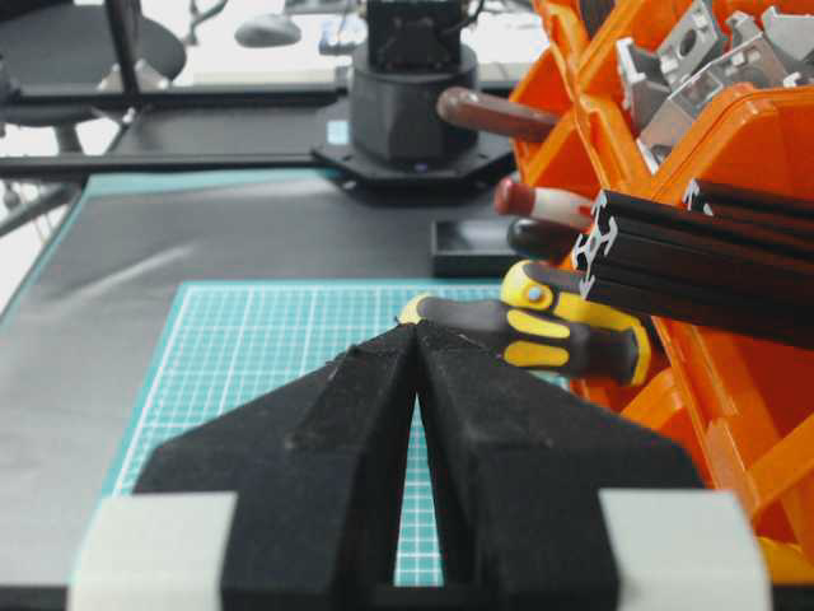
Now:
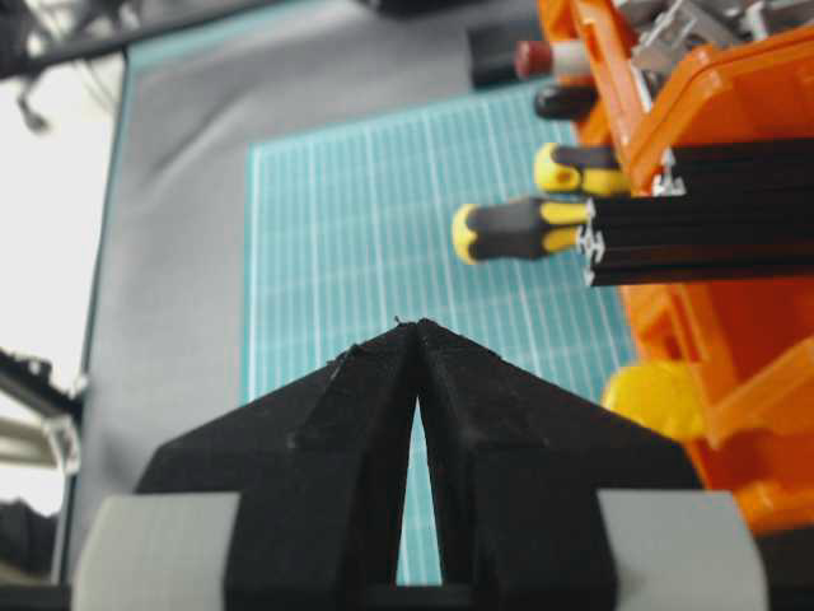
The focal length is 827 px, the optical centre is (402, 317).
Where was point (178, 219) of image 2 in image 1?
[83, 335]
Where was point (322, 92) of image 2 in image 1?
[275, 250]
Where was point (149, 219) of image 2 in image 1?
[50, 330]
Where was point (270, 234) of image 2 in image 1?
[180, 368]
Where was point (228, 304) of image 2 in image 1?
[109, 430]
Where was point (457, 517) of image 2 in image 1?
on the gripper
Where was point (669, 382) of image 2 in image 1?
hidden
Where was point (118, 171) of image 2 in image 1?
[34, 279]
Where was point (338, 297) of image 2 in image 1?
hidden
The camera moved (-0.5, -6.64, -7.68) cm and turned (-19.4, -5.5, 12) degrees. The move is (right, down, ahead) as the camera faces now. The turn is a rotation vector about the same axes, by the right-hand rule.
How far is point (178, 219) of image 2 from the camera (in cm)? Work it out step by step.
In image 1: (83, 335)
Lens distortion: small
Without the rotation = (83, 335) rotated by (19.4, 5.5, -12) degrees = (142, 112)
Disparity in y = 112 - 219 = -107 px
Pixels from centre = 112 - 317 = -205 px
Depth = (focal length · move down - pixels from centre · move ahead) / disparity = (827 · (-6.64) - (-205) · (-7.68)) / (-107) = (-5491.28 - 1574.4) / (-107) = -7065.68 / (-107) = 66.0 cm
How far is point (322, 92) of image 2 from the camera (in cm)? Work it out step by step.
In image 1: (275, 250)
Lens distortion: small
Without the rotation = (275, 250) rotated by (19.4, 5.5, -12) degrees = (305, -24)
Disparity in y = -24 - 92 = -116 px
Pixels from centre = -24 - 317 = -341 px
Depth = (focal length · move down - pixels from centre · move ahead) / disparity = (827 · (-6.64) - (-341) · (-7.68)) / (-116) = (-5491.28 - 2618.88) / (-116) = -8110.16 / (-116) = 69.9 cm
